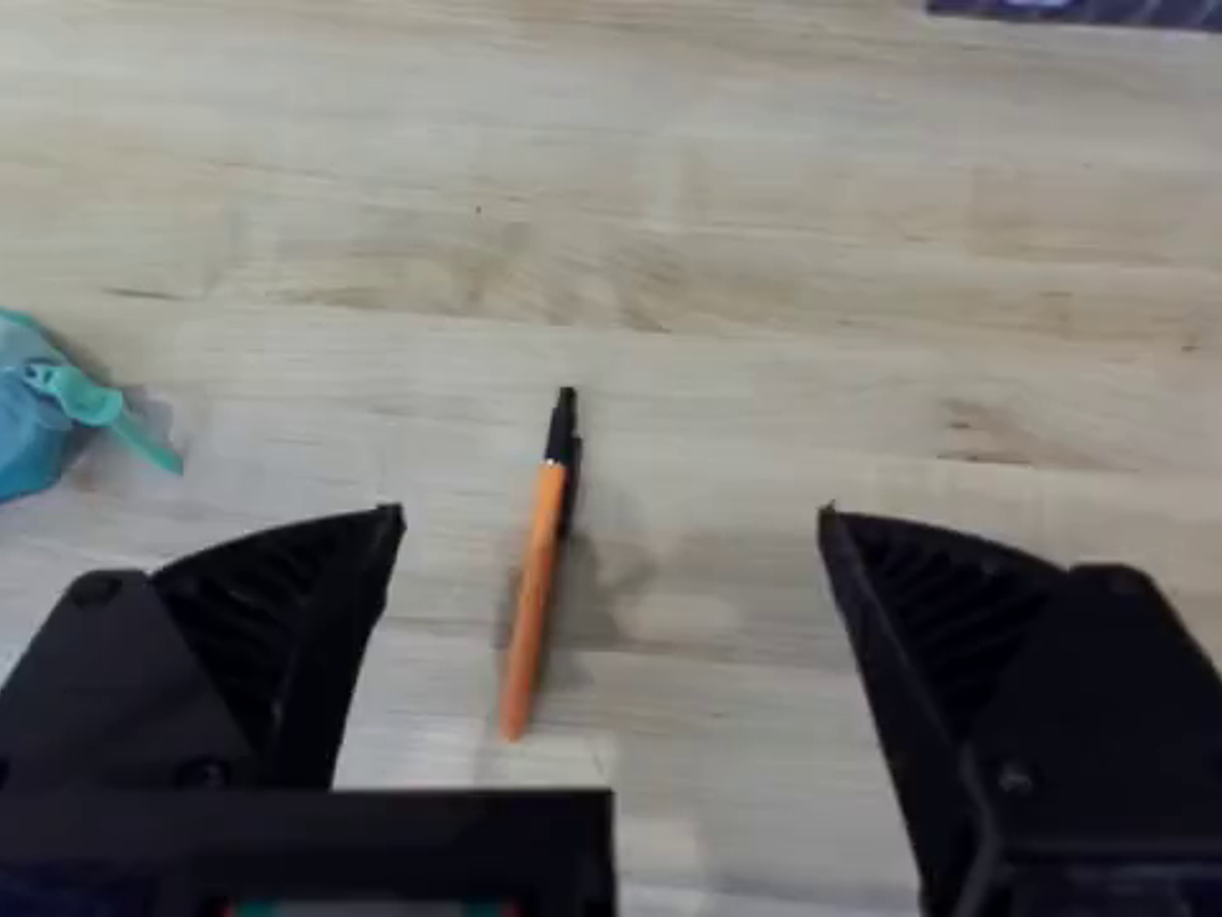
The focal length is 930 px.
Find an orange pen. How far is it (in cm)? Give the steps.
Pixel: (558, 469)
Opposite edges: (511, 740), (573, 391)
Apparent span = √((573 - 511)² + (740 - 391)²) = 354 px
Physical span ≈ 14.4 cm
Distance = focal length · physical span / apparent span = 930 · 14.4 / 354 = 37.8 cm
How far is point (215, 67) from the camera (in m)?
0.43
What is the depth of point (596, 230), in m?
0.41
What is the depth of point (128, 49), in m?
0.43
